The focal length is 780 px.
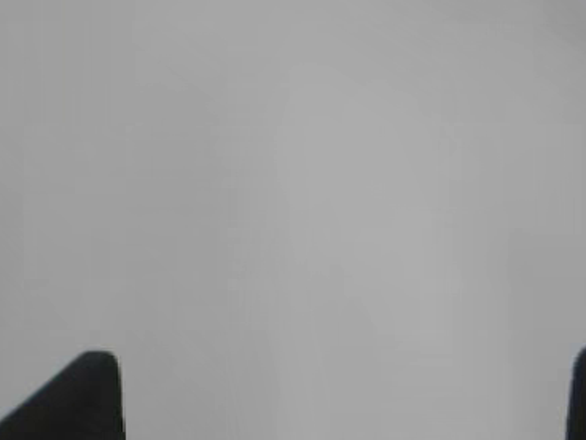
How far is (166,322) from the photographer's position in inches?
17.06

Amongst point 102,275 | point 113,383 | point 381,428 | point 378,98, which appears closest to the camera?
point 113,383

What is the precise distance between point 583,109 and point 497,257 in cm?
14.5

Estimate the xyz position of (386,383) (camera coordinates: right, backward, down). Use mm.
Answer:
(48, -404, 83)

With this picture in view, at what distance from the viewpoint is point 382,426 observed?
39.0cm

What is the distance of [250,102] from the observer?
54.1 cm

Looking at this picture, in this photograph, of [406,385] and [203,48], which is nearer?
[406,385]

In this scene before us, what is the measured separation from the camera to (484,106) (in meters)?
0.529

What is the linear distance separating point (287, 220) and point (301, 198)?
0.78 inches

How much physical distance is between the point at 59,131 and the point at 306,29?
196 millimetres

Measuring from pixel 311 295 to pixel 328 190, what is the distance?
0.078 m

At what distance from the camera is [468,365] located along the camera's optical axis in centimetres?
40.8

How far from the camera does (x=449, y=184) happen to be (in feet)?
1.596

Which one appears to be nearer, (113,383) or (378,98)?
(113,383)

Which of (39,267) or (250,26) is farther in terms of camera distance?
(250,26)

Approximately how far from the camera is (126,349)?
42.4cm

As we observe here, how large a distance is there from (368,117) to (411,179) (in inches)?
2.47

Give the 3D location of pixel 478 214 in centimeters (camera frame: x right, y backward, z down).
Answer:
(11.2, -47.0, -0.3)

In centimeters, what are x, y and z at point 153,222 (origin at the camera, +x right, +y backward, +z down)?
(-8.4, -47.7, 0.1)

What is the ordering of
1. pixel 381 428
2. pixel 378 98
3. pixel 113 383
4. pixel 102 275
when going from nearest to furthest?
pixel 113 383
pixel 381 428
pixel 102 275
pixel 378 98

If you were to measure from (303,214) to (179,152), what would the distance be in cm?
9.8

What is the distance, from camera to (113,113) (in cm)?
53.9

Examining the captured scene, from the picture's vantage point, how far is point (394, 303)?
1.422 feet
